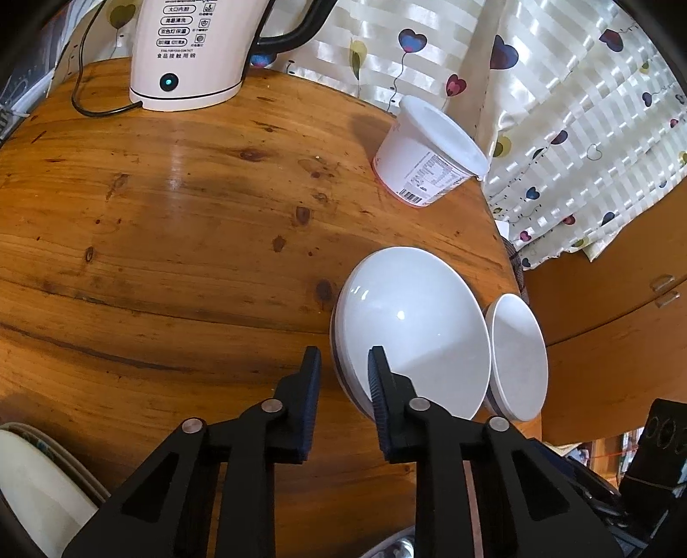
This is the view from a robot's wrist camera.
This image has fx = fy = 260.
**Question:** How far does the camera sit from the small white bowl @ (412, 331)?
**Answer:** The range from the camera to the small white bowl @ (412, 331) is 6.7 in.

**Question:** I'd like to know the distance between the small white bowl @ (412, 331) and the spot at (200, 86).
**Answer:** The 3D distance between the small white bowl @ (412, 331) and the spot at (200, 86) comes to 11.7 in.

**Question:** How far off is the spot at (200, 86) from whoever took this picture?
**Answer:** The camera sees the spot at (200, 86) at a depth of 7.0 in.

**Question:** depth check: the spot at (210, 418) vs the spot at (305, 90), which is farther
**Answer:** For the spot at (210, 418) versus the spot at (305, 90), the deeper object is the spot at (305, 90).

